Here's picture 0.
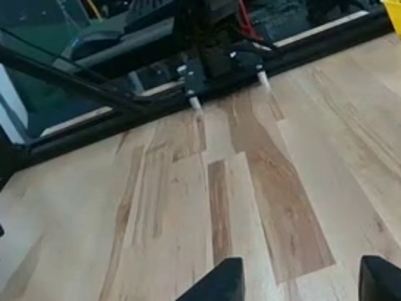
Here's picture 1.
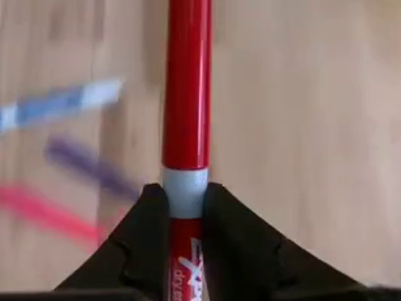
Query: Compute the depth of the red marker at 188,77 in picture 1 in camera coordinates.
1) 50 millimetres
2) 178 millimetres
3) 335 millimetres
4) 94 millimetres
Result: 4
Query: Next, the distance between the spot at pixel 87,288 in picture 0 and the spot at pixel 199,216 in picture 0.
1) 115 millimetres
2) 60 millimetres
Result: 1
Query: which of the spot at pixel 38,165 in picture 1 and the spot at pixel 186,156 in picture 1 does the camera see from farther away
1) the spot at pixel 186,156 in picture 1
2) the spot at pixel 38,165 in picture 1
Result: 2
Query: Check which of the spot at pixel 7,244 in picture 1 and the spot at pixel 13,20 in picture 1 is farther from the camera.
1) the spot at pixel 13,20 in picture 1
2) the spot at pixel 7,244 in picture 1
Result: 1
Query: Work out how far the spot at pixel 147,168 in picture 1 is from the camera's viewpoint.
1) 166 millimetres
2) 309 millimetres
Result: 2
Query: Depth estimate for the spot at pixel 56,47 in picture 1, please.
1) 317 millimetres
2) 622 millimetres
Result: 1
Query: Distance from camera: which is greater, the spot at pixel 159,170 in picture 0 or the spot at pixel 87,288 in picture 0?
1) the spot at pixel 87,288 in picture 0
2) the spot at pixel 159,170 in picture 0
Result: 2
